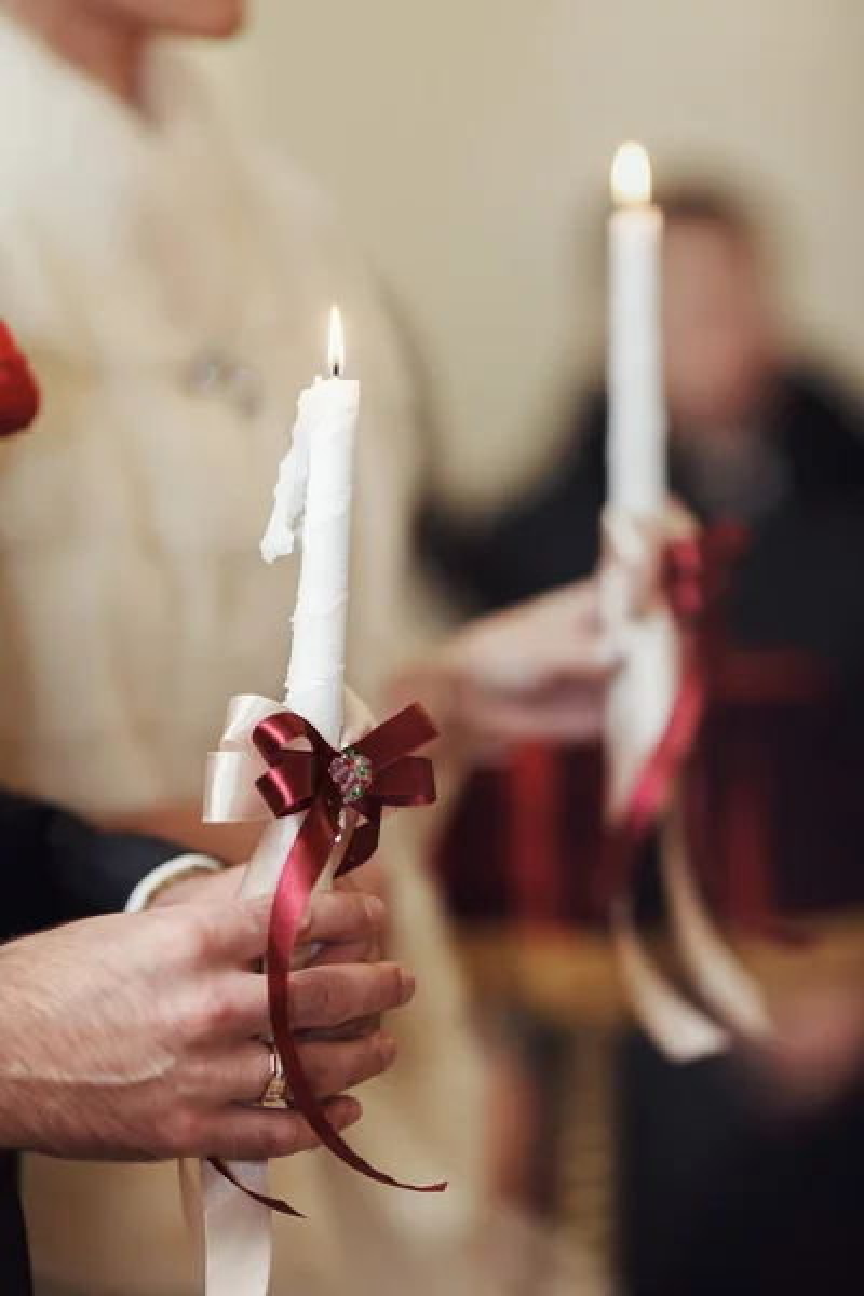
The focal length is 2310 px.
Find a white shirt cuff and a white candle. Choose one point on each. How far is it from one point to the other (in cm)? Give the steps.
White shirt cuff: pixel (167, 875), depth ~ 83.0 cm
White candle: pixel (320, 571), depth ~ 71.9 cm
Gap in the image plane ~ 12.2 cm
Depth gap = 83.0 - 71.9 = 11.1 cm
Distance = sqrt(gap in the image plane**2 + depth gap**2) = sqrt(12.2**2 + 11.1**2) = 16.5 cm
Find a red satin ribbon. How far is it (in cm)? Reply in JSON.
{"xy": [312, 858], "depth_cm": 72.5}
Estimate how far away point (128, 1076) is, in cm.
74.8
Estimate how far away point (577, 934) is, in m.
1.058
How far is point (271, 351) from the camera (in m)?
0.986
